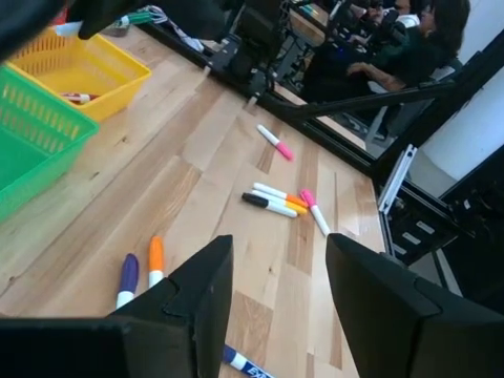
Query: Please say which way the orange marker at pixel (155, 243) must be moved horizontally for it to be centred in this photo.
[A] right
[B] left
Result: A
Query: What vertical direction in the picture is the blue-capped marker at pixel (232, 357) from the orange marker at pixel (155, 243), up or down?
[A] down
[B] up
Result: A
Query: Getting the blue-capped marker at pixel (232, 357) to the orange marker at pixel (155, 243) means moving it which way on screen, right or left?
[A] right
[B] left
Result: B
